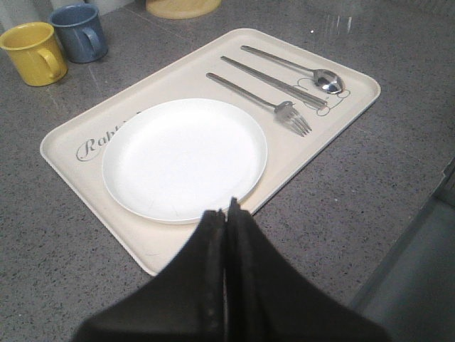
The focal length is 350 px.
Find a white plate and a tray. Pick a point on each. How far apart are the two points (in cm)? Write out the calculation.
White plate: pixel (188, 154), depth ≈ 40.9 cm
Tray: pixel (73, 147), depth ≈ 43.1 cm
Offset in the image plane ≈ 14.4 cm
Depth offset = 43.1 − 40.9 = 2.2 cm
Distance = √(offset in the image plane² + depth offset²) = √(14.4² + 2.2²) = 14.6 cm
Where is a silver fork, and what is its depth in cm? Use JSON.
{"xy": [288, 117], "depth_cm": 44.5}
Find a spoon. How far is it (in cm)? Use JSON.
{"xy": [328, 81], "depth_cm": 48.3}
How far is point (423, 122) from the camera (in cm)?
42.8
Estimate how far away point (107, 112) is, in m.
0.474
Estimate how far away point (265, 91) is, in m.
0.487
